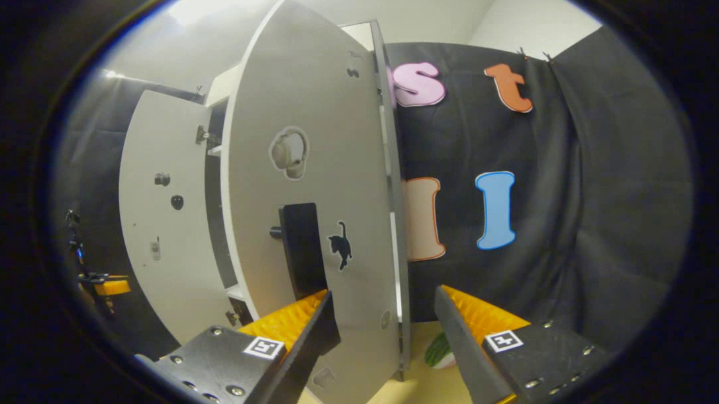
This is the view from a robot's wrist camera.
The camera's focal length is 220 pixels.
Please verify whether the lens is less than 100 cm from the spot at 508,264. (Y/N)
Y.

Depth reading at the spot at 482,157? No need to be exact. Use a full sentence.
The range from the camera to the spot at 482,157 is 63 cm.

Depth reading at the spot at 422,289? No need to be exact. Use a full sentence.
The camera is separated from the spot at 422,289 by 71 cm.

